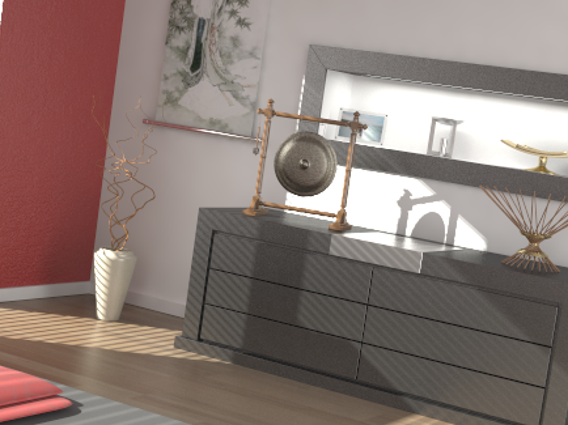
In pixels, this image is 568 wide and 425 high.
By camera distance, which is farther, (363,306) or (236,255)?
(236,255)

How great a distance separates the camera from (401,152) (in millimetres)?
5018

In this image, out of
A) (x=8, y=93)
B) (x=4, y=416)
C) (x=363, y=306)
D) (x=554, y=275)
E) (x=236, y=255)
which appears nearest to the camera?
(x=4, y=416)

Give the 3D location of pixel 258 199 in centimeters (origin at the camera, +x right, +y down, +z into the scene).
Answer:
(-11, -6, 496)

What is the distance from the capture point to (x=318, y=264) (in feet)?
15.1

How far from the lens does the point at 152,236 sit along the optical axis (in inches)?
226

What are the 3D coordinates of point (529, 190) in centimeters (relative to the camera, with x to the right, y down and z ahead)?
(101, -9, 471)

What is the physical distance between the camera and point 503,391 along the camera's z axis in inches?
166

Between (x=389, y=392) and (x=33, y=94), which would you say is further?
(x=33, y=94)

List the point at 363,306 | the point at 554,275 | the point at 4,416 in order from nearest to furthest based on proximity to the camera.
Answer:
1. the point at 4,416
2. the point at 554,275
3. the point at 363,306

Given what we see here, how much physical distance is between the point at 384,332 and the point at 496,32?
136cm

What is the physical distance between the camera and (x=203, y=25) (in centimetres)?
556

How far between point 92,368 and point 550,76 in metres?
2.15

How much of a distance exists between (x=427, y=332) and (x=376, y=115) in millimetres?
1274

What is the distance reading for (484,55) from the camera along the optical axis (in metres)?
4.83

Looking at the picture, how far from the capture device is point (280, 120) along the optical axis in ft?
17.6

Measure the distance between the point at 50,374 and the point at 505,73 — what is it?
2169 mm

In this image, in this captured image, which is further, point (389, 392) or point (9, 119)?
point (9, 119)

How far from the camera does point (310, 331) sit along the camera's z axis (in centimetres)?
463

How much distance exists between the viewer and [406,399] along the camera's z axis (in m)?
4.39

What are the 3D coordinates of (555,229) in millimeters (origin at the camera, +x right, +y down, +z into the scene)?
(1021, 64, 4302)

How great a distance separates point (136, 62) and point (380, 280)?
1.99 meters

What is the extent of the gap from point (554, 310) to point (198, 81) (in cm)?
225
